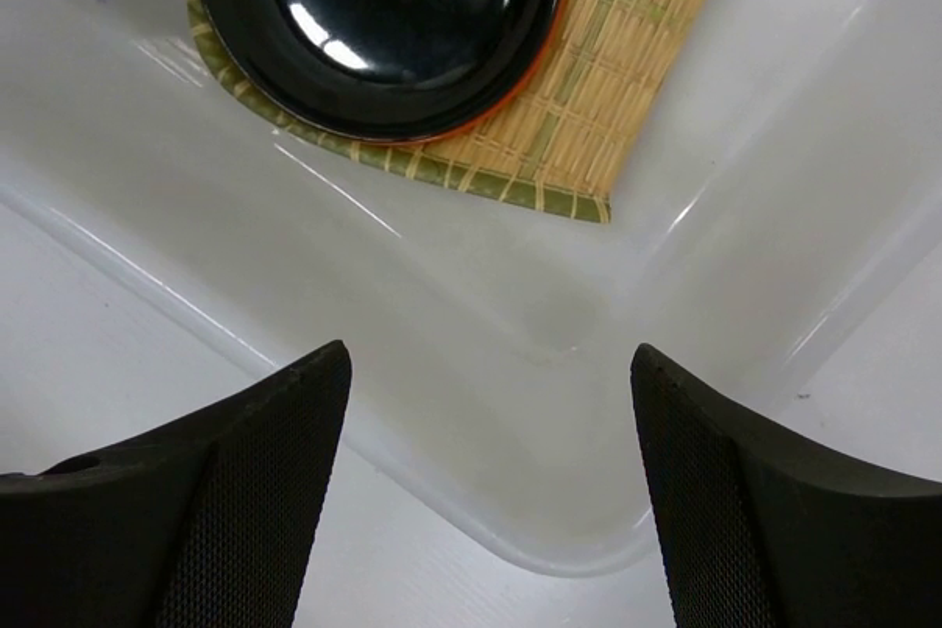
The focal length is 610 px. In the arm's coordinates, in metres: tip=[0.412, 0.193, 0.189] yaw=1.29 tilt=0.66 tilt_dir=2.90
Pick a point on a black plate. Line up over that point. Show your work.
Black plate: at (390, 24)
Going straight down, the gripper lands at: (513, 245)
Gap right in the image ~ -0.051 m
Gap up in the image ~ 0.101 m
Image right, in the arm's axes = (cos(yaw), sin(yaw)) = (cos(1.29), sin(1.29)) = (0.277, 0.961)
Image up, in the arm's axes = (-sin(yaw), cos(yaw)) = (-0.961, 0.277)
Move = gap right * image right + gap up * image up = -0.051 * (0.277, 0.961) + 0.101 * (-0.961, 0.277) = (-0.111, -0.021) m
Goal = tip + move = (0.412, 0.193) + (-0.111, -0.021) = (0.301, 0.172) m
Length of the move = sqrt((-0.111)**2 + (-0.021)**2) = 0.113 m
Lined up to begin with (within 0.02 m)? 0.113 >= 0.02, so no
